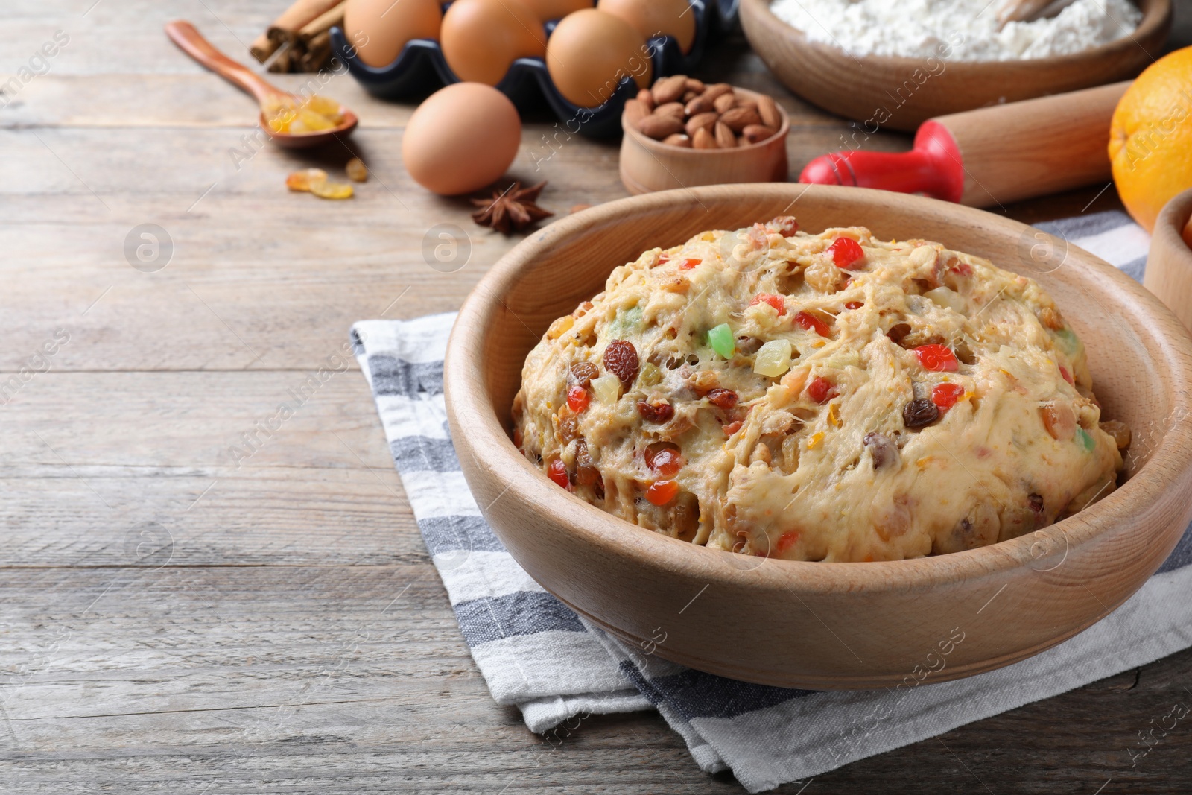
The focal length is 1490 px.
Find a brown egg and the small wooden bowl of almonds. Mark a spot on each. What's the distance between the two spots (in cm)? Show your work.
Brown egg: at (462, 138), depth ≈ 72.3 cm
Small wooden bowl of almonds: at (701, 136), depth ≈ 71.0 cm
Offset across the image ≈ 11.5 cm
Depth offset = 72.3 - 71.0 = 1.3 cm
Straight-line distance = √(offset across the image² + depth offset²) = √(11.5² + 1.3²) = 11.6 cm
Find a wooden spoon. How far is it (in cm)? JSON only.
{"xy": [252, 87], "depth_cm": 83.5}
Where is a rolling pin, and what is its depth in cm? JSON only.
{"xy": [992, 151], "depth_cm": 70.7}
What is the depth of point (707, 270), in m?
0.519
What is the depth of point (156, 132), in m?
0.812
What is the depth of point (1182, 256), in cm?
57.9
